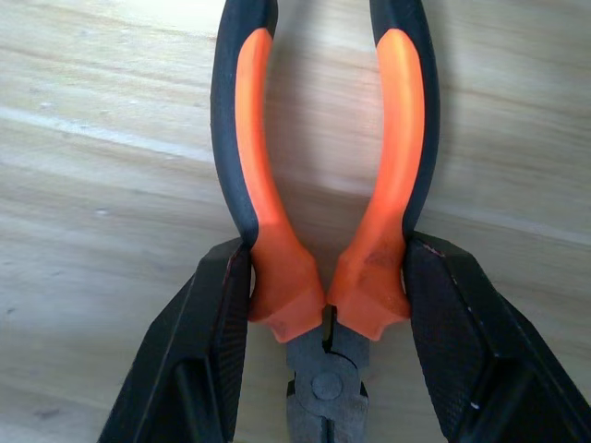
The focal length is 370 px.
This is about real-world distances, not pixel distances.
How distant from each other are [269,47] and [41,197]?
81mm

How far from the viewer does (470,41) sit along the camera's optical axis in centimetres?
10.6

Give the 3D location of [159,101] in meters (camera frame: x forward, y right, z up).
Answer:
(0.107, -0.039, 0.035)

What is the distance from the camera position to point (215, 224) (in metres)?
0.109

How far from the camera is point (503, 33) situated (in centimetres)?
10.6

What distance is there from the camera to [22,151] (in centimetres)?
10.8

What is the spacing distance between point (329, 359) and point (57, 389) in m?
0.085

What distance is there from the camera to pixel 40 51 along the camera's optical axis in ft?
0.349

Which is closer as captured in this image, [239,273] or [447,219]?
[239,273]

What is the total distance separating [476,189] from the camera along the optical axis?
10.8 cm

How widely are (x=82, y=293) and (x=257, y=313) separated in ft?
0.193

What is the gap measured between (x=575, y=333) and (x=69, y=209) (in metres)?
0.158

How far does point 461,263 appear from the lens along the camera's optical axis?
0.073 m

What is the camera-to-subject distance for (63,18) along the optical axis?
106 millimetres

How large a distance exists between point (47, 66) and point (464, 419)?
138mm

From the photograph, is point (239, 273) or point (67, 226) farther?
point (67, 226)

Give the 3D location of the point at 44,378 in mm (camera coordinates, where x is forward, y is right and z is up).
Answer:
(111, -76, -49)

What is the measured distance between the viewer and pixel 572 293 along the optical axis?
10.9 cm

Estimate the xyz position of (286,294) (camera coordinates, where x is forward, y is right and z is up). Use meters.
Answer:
(0.088, -0.001, -0.018)

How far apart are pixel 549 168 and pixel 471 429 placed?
81 mm

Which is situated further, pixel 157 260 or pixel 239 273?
pixel 157 260
